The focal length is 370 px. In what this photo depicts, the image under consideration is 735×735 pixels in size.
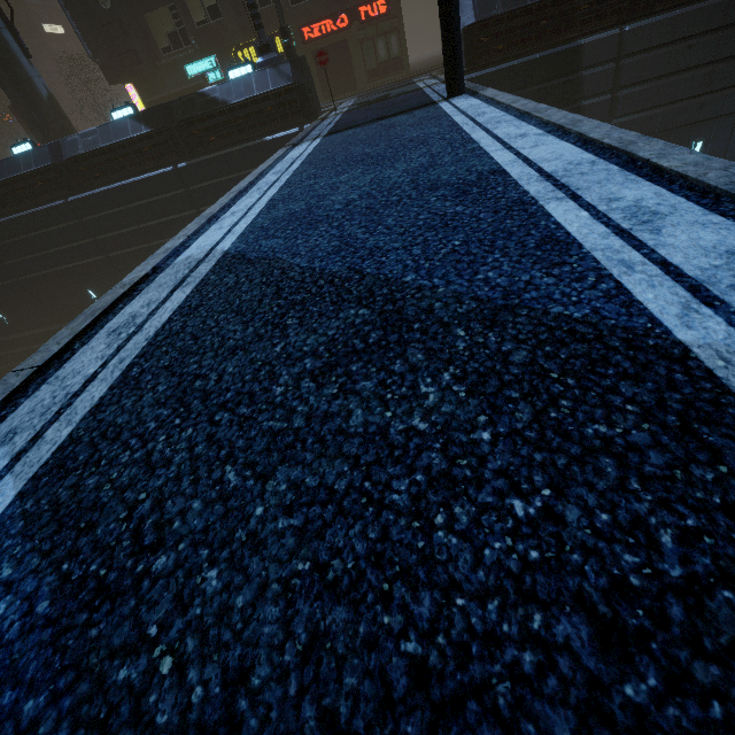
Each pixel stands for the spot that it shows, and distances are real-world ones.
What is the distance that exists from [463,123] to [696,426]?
20.0 ft

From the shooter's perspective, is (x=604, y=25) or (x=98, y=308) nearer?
(x=98, y=308)

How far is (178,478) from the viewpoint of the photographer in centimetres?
146

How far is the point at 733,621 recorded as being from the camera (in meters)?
0.75

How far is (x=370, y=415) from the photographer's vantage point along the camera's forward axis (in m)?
1.46

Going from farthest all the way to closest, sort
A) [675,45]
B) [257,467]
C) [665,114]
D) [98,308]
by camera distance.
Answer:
[665,114]
[675,45]
[98,308]
[257,467]

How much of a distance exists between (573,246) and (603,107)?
17.2 m

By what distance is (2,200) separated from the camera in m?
18.0

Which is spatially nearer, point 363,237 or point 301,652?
point 301,652

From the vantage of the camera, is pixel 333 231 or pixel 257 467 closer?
pixel 257 467

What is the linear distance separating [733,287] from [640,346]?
533 millimetres

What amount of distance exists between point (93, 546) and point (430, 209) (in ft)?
10.0

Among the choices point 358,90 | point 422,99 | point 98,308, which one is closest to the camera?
point 98,308

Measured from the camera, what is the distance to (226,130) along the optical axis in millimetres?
15648

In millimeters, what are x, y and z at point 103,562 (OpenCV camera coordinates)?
(-893, 660, 1245)

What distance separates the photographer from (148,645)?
1.00m

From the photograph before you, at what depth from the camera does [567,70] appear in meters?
13.5

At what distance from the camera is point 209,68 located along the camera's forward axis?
75.0 feet

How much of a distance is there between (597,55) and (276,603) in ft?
62.5

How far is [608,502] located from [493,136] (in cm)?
490

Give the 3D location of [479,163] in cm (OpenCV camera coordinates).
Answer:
(115, -210, 378)

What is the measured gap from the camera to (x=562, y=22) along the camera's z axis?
13102 mm

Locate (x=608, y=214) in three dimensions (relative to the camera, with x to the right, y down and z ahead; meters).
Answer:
(1.46, -0.93, 2.24)
